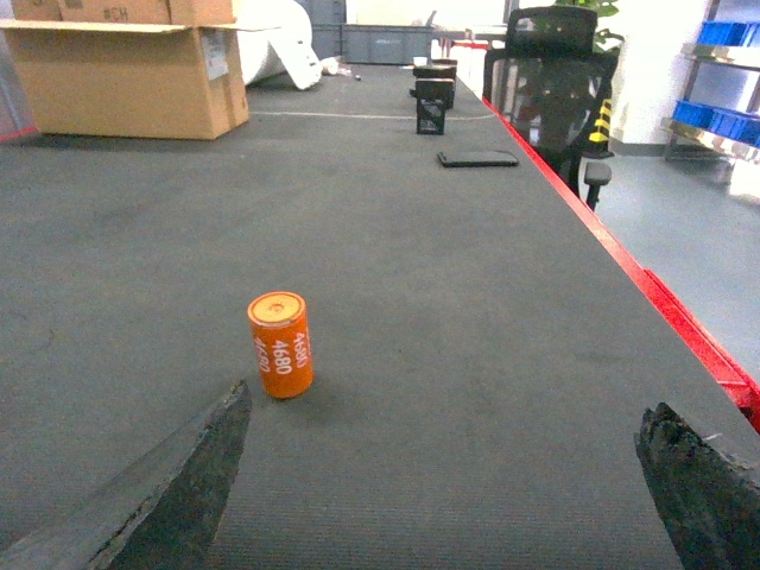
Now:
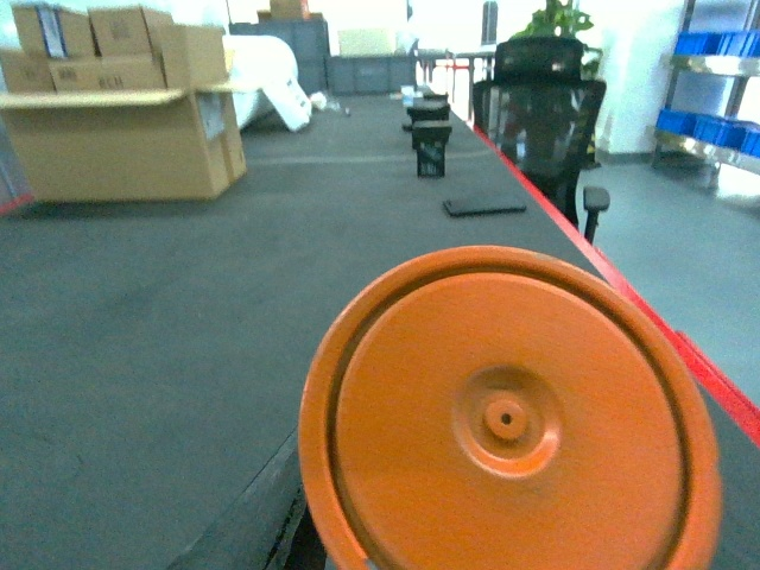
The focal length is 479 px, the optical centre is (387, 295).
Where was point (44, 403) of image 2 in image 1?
[24, 287]
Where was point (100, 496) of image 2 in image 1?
[66, 360]
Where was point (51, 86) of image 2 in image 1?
[57, 14]
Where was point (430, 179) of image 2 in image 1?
[428, 136]
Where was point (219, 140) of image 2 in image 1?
[221, 82]
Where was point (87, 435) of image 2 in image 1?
[60, 313]
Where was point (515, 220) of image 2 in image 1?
[507, 173]
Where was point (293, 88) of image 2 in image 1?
[305, 48]
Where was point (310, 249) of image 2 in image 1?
[300, 184]
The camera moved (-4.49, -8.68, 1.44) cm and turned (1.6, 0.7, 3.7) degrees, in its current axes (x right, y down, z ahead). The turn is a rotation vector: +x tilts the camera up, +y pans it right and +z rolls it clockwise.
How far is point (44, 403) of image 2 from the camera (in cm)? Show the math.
Match in image 1: (24, 287)
Lens distortion: small
Without the rotation = (24, 287) rotated by (-1.6, -0.7, -3.7) degrees = (15, 324)
Parallax in y = 324 − 403 = -79 px
Pixels from centre = 324 − 295 = 29 px
Depth = (focal length × move down − pixels from centre × move ahead) / parallax = (479 × (-8.68) − 29 × 1.44) / (-79) = (-4157.72 − 41.76) / (-79) = -4199.48 / (-79) = 53.2 cm
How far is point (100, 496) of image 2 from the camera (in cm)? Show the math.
Match in image 1: (66, 360)
Lens distortion: small
Without the rotation = (66, 360) rotated by (-1.6, -0.7, -3.7) degrees = (61, 395)
Parallax in y = 395 − 496 = -101 px
Pixels from centre = 395 − 295 = 100 px
Depth = (focal length × move down − pixels from centre × move ahead) / parallax = (479 × (-8.68) − 100 × 1.44) / (-101) = (-4157.72 − 144) / (-101) = -4301.72 / (-101) = 42.6 cm
